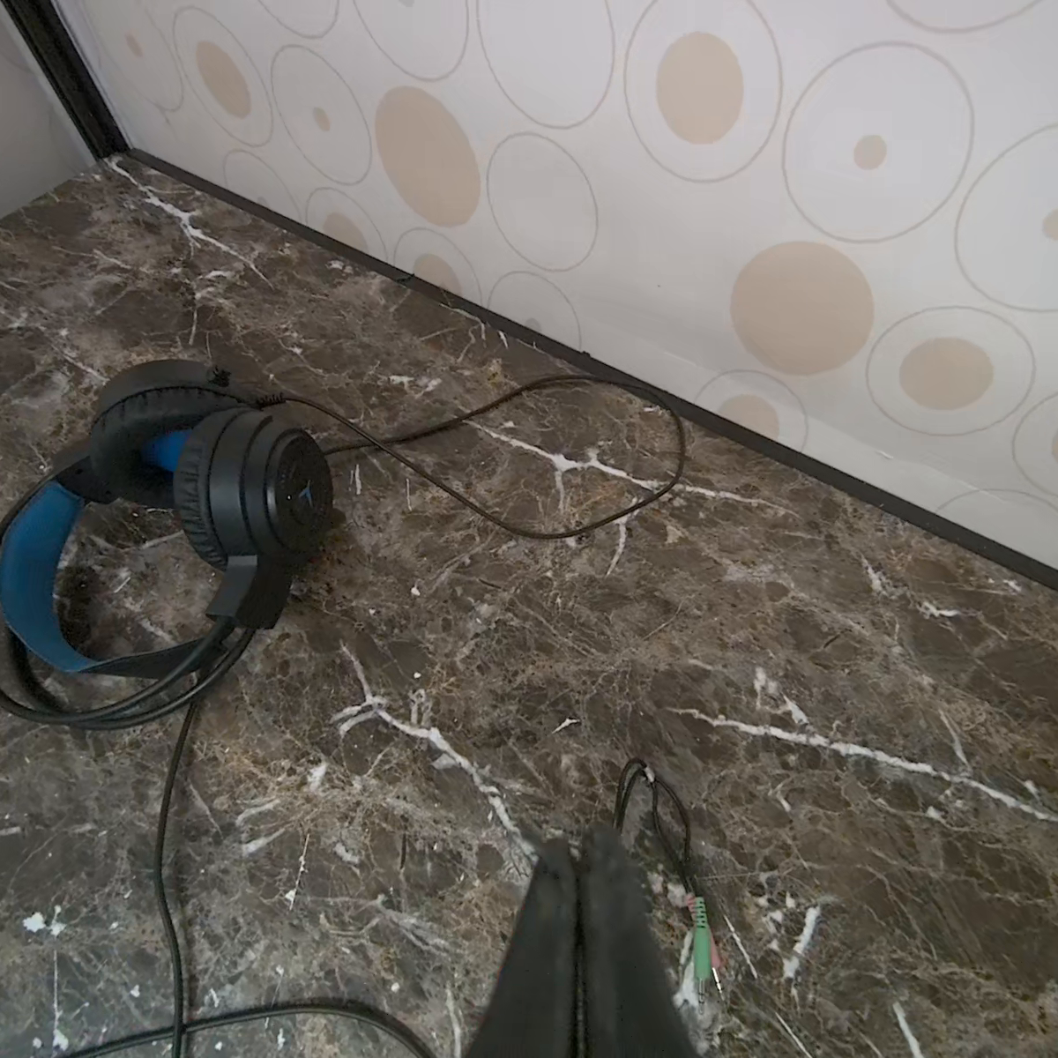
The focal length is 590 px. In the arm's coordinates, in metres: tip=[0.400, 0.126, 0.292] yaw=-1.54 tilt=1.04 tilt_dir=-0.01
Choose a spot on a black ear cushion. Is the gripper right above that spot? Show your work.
Black ear cushion: at (197, 453)
Spot straight below the gripper: (542, 911)
Error right in the image ≈ -0.207 m
Error up in the image ≈ 0.211 m
Image right, in the arm's axes = (cos(yaw), sin(yaw)) = (cos(-1.54), sin(-1.54)) = (0.031, -1.000)
Image up, in the arm's axes = (-sin(yaw), cos(yaw)) = (1.000, 0.031)
Move = error right × image right + error up × image up = -0.207 × (0.031, -1.000) + 0.211 × (1.000, 0.031) = (0.205, 0.214) m
New position = tip + move = (0.400, 0.126) + (0.205, 0.214) = (0.605, 0.340) m
Distance to move = √(0.205² + 0.214²) = 0.296 m
Lined up (within 0.02 m)? 0.296 ≥ 0.02, so no
